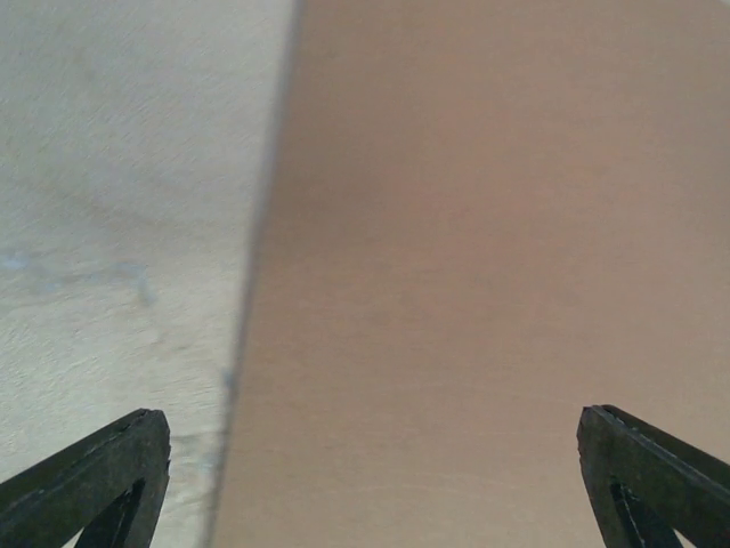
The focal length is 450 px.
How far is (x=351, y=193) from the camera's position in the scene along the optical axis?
0.171 meters

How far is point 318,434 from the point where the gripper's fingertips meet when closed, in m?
0.070

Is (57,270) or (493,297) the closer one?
(57,270)

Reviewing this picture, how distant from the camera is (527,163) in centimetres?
19.8

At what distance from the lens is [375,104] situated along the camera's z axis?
0.178 m

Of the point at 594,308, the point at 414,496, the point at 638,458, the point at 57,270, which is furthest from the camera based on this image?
the point at 594,308

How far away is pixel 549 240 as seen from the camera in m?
0.197

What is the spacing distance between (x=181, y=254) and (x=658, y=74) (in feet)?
0.817

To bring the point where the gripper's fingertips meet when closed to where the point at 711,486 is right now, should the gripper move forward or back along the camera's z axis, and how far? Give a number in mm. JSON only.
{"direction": "back", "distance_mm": 36}

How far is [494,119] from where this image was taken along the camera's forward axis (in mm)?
195

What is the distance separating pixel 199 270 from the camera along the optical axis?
0.498 feet

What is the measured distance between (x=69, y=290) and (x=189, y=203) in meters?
0.046

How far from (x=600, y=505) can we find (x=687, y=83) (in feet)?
0.805

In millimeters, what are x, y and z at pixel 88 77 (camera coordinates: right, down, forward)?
(-93, -66, 147)

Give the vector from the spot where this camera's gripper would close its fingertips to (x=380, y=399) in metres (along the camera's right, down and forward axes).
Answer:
(0.004, 0.012, 0.072)

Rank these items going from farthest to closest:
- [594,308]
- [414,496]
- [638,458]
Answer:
[594,308] > [414,496] > [638,458]

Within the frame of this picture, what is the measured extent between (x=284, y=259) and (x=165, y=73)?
77 millimetres

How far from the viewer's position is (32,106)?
0.141 meters

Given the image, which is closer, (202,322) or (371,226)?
(202,322)

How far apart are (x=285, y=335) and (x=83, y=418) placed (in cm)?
6.7

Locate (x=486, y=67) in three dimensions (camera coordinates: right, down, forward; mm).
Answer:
(53, -92, 196)

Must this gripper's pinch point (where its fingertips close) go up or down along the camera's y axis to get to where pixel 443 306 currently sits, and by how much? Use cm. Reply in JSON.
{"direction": "up", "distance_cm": 2.1}

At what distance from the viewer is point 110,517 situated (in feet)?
0.264

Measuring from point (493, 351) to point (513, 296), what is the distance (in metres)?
0.025

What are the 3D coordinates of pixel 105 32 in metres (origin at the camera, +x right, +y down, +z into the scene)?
(-0.089, -0.082, 0.149)

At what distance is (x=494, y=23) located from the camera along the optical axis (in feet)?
0.655
